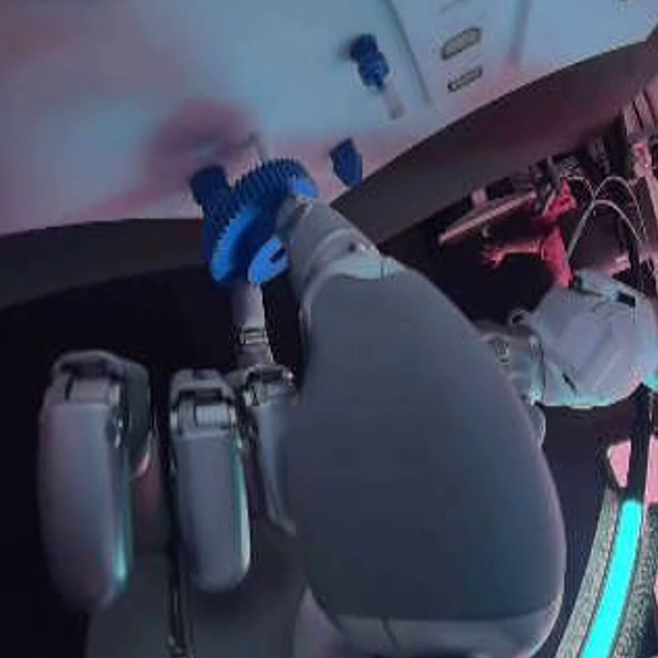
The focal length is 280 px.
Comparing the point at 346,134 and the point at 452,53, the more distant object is the point at 346,134.
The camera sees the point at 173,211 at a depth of seventeen centimetres.
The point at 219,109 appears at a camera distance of eleven centimetres.
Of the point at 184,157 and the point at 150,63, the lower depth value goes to the point at 150,63.
